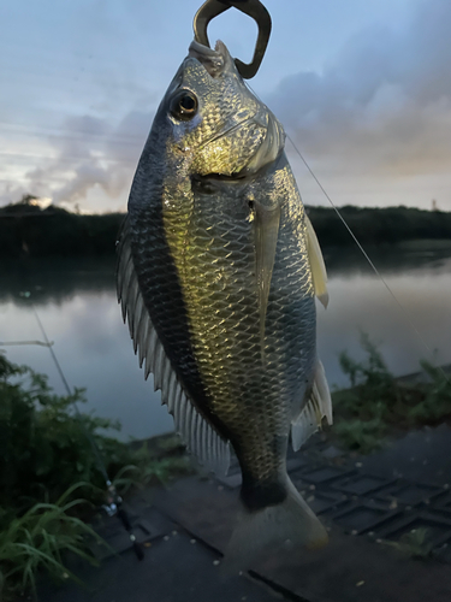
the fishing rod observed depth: 2.2 m
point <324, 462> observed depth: 2.6 m
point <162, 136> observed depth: 1.0 m
